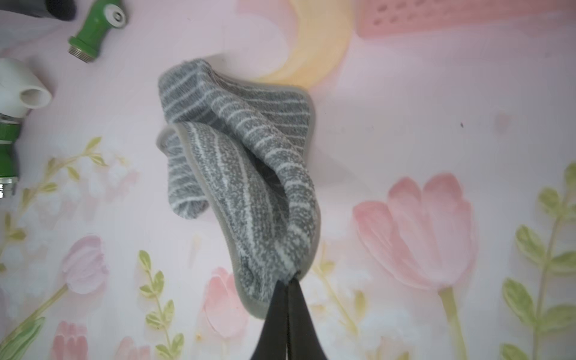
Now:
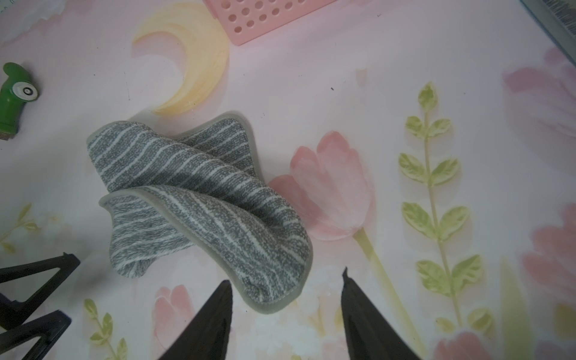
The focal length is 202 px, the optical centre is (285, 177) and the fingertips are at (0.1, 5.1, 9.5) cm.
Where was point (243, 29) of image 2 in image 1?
[382, 23]
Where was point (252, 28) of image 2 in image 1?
[392, 25]
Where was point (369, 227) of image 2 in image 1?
[459, 289]
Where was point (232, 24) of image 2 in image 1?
[376, 14]
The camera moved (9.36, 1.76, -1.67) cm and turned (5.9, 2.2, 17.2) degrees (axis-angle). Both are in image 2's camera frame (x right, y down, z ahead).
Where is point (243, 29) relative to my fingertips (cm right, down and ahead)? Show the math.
Same point in image 1: (382, 23)
Lens distortion: small
Corrected for the turn = (382, 23) rotated by (-5.9, -2.2, -17.2) degrees = (324, 37)
Shift in x = 324 - 243 = 81 px
Pixels from centre = 324 - 285 = 39 px
Depth = (focal length × move right - pixels from centre × move ahead) / shift = (202 × 9.36 - 39 × (-1.67)) / 81 = (1890.72 - (-65.13)) / 81 = 1955.85 / 81 = 24.1 cm
Right of the camera ≈ -5.0 cm
Down from the camera ≈ -16.4 cm
From the fingertips = (right, down, depth) - fingertips = (-5.0, -16.4, 24.1) - (0.1, 5.1, 9.5) = (-5.1, -21.5, 14.6) cm
Between the fingers? no
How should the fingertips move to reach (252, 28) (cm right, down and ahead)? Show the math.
Same point in image 1: (392, 25)
Lens distortion: small
Corrected for the turn = (392, 25) rotated by (-5.9, -2.2, -17.2) degrees = (333, 36)
Shift in x = 333 - 252 = 81 px
Pixels from centre = 333 - 285 = 48 px
Depth = (focal length × move right - pixels from centre × move ahead) / shift = (202 × 9.36 - 48 × (-1.67)) / 81 = (1890.72 - (-80.16)) / 81 = 1970.88 / 81 = 24.3 cm
Right of the camera ≈ -3.9 cm
Down from the camera ≈ -16.7 cm
From the fingertips = (right, down, depth) - fingertips = (-3.9, -16.7, 24.3) - (0.1, 5.1, 9.5) = (-4.0, -21.8, 14.8) cm
Between the fingers? no
